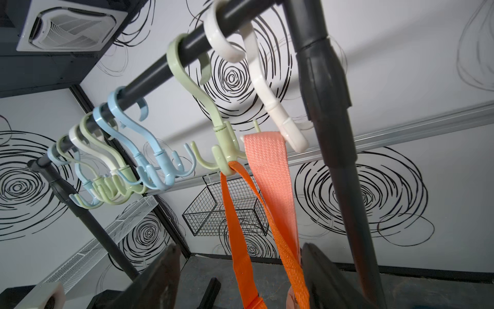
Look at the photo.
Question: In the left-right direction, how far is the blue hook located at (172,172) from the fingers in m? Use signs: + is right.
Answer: -0.096

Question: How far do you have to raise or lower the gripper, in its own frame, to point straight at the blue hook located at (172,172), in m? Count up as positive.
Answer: -0.038

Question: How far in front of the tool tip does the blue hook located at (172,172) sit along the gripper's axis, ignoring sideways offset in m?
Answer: 0.136

